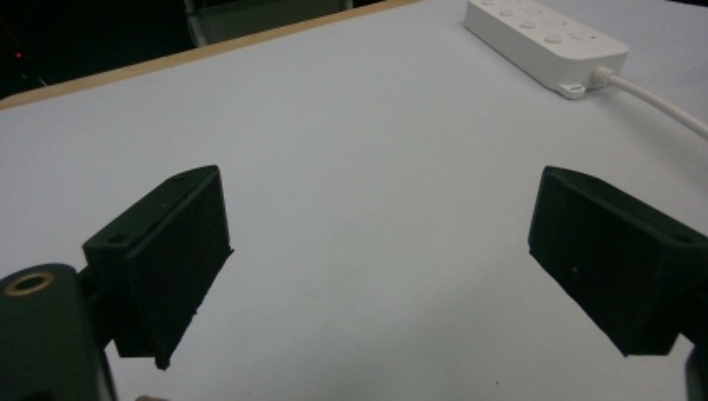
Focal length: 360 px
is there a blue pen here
Nope.

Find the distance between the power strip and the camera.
35.8cm.

